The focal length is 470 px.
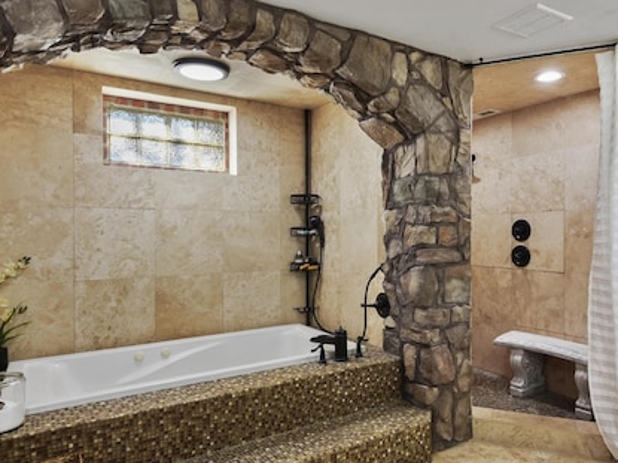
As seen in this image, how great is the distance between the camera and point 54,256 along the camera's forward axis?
3.35 m

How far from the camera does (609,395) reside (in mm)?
2379

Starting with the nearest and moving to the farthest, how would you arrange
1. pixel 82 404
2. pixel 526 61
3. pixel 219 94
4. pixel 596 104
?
pixel 82 404 < pixel 526 61 < pixel 596 104 < pixel 219 94

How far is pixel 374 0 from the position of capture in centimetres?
216

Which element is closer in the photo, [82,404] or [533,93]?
[82,404]

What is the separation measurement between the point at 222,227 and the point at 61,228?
3.74ft

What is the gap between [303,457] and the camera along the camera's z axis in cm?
211

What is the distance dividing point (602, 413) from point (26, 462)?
2763mm

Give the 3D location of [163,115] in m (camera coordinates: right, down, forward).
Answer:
(-1.15, -0.92, 3.91)

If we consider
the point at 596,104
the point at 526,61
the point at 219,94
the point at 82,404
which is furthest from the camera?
the point at 219,94

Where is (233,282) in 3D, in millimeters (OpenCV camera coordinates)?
(-626, 432, 3991)

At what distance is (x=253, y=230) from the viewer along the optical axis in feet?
13.4

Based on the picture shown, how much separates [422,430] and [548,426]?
2.97 feet

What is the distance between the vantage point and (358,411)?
8.65 feet

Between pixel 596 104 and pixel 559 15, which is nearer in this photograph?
pixel 559 15

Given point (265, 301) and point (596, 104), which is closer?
point (596, 104)

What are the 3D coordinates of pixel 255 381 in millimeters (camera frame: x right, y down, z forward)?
(-272, 782, 2424)

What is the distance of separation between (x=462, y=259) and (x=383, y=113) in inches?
39.0

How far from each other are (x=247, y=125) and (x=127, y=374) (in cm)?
217

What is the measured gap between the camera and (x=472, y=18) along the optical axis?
2.27m

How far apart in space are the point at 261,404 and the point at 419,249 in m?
1.24

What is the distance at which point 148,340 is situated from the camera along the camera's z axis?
143 inches

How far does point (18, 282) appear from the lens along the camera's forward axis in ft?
10.6
